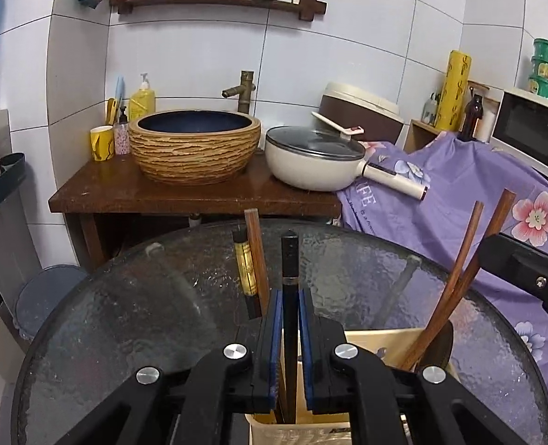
d_depth(the white pan seen at x=315, y=159, the black chopstick seen at x=290, y=282) ... 21.7 in
the woven basin seen at x=195, y=145-the purple flowered cloth seen at x=439, y=194 closer to camera ... the woven basin
distance camera to point x=316, y=172 ... 27.2 in
viewer distance to point x=189, y=67 ... 34.8 in
the cream plastic utensil holder seen at x=306, y=444 camera distance ... 5.8 in
